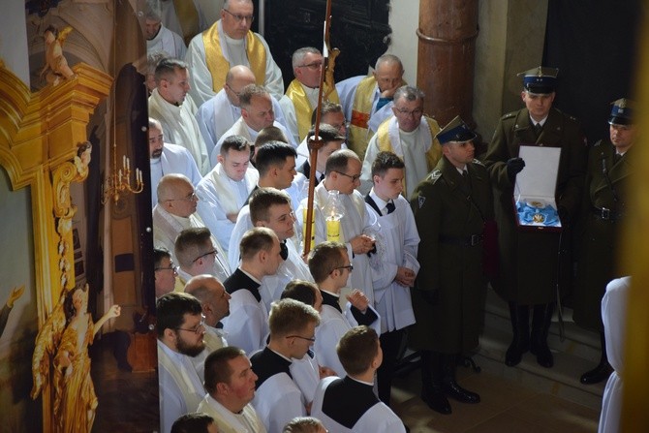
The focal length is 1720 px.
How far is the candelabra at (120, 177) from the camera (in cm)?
486.3
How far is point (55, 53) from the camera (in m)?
4.477
